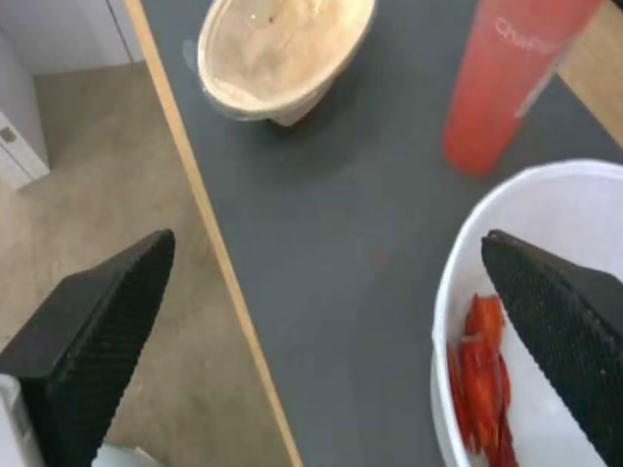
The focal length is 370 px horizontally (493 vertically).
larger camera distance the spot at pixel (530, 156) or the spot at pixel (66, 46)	the spot at pixel (66, 46)
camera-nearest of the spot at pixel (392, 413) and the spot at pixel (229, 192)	the spot at pixel (392, 413)
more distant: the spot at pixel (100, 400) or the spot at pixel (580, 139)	the spot at pixel (580, 139)
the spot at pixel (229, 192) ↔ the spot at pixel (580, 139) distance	372 millimeters
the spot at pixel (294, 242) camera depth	352 millimeters
